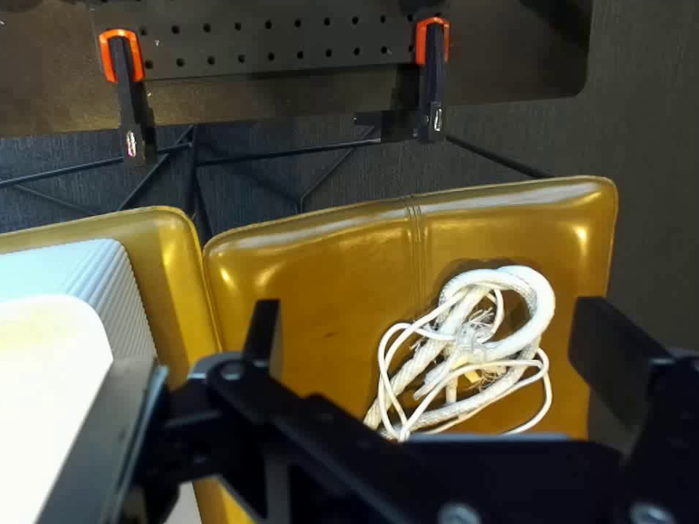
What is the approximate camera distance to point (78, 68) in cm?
43.5

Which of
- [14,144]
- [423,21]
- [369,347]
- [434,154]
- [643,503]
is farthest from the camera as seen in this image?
[434,154]

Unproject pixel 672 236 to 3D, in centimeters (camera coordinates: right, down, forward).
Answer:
(96.3, -7.5, 162.8)

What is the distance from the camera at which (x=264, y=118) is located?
1.587ft

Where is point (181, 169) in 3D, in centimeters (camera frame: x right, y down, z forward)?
(-37.3, -20.4, 117.4)

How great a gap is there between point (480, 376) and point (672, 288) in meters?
1.348

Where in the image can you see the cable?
(537, 306)

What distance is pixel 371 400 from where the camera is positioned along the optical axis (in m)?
0.612

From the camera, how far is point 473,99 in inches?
20.85

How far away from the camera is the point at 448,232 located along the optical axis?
0.579 m

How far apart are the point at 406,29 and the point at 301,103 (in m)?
0.115

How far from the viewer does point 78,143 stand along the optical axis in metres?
1.112

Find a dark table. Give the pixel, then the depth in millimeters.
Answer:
(268, 102), 480 millimeters

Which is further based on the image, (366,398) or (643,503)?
(366,398)

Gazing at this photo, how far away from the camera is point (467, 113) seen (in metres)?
1.368

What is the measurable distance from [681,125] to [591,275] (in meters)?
1.182

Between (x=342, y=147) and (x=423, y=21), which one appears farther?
(x=342, y=147)

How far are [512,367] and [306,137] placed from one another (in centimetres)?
79.4

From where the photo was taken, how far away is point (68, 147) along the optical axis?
1.109 metres
